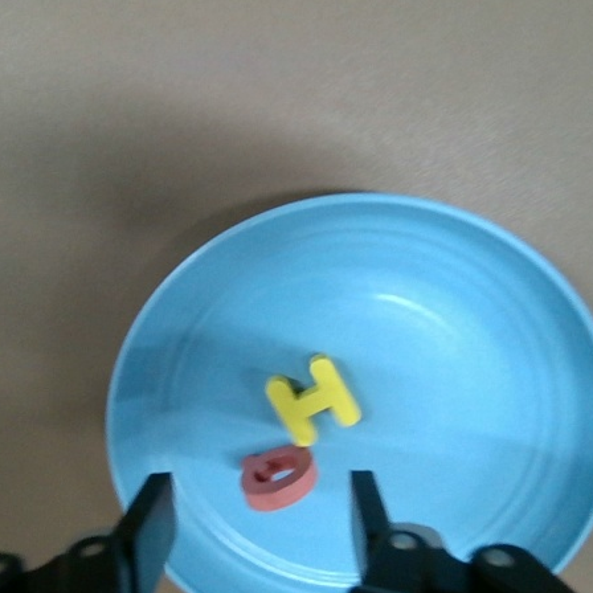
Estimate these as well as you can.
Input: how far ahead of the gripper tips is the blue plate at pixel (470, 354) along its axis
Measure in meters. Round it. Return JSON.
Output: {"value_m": 0.05}
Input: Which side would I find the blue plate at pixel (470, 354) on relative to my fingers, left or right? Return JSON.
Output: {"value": "right"}
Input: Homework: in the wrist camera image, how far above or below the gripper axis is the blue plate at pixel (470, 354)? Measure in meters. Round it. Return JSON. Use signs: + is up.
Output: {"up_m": 0.04}
